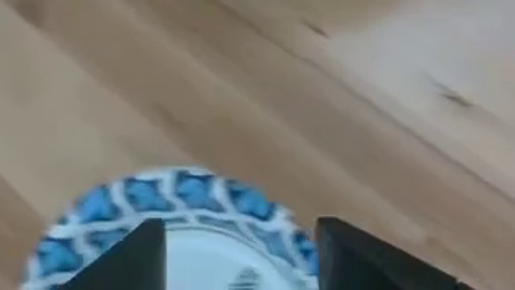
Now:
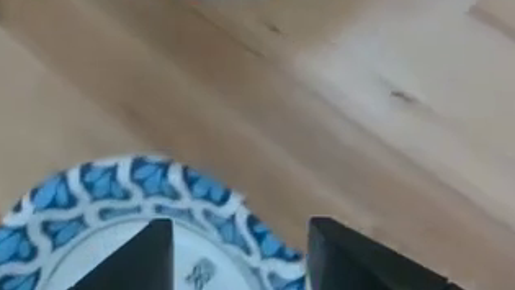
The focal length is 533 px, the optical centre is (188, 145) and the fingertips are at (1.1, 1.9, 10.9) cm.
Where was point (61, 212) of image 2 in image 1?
[105, 223]
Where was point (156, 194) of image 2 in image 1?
[199, 207]
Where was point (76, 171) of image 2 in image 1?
[119, 184]
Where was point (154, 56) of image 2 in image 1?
[194, 62]
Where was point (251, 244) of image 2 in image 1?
[296, 258]
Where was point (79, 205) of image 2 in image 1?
[123, 216]
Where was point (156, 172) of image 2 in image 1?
[199, 187]
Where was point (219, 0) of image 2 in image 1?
[261, 2]
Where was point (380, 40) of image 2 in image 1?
[433, 38]
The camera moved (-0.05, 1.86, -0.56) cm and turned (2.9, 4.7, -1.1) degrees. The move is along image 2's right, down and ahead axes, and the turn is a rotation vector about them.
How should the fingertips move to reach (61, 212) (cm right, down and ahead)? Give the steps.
In image 1: (105, 223)
Lens distortion: small
With the camera's turn undone = (105, 223) rotated by (-2.9, -4.7, 1.1) degrees = (57, 250)
Parallax in y = 250 - 212 = 38 px
Pixels from centre = 250 - 145 = 105 px
Depth = (focal length × move down - pixels from centre × move ahead) / parallax = (533 × 1.86 - 105 × (-0.56)) / 38 = (991.38 - (-58.8)) / 38 = 1050.18 / 38 = 27.6 cm
Right of the camera = (x - centre x) × depth / focal length = (61 - 188) × 27.6 / 533 = -6.6 cm
Down from the camera = (y - centre y) × depth / focal length = (212 - 145) × 27.6 / 533 = 3.5 cm
Offset = (right, down, depth) - fingertips = (-6.6, 3.5, 27.6) - (1.1, 1.9, 10.9) = (-7.7, 1.6, 16.7) cm
Would the fingertips close on that exact spot? no
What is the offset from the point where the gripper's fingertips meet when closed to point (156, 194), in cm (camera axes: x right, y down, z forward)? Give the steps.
In image 1: (199, 207)
Lens distortion: small
With the camera's turn undone = (199, 207) rotated by (-2.9, -4.7, 1.1) degrees = (154, 234)
Parallax in y = 234 - 194 = 40 px
Pixels from centre = 234 - 145 = 89 px
Depth = (focal length × move down - pixels from centre × move ahead) / parallax = (533 × 1.86 - 89 × (-0.56)) / 40 = (991.38 - (-49.84)) / 40 = 1041.22 / 40 = 26.0 cm
Right of the camera = (x - centre x) × depth / focal length = (156 - 188) × 26.0 / 533 = -1.6 cm
Down from the camera = (y - centre y) × depth / focal length = (194 - 145) × 26.0 / 533 = 2.4 cm
Offset = (right, down, depth) - fingertips = (-1.6, 2.4, 26.0) - (1.1, 1.9, 10.9) = (-2.7, 0.5, 15.1) cm
Would the fingertips close on that exact spot? no
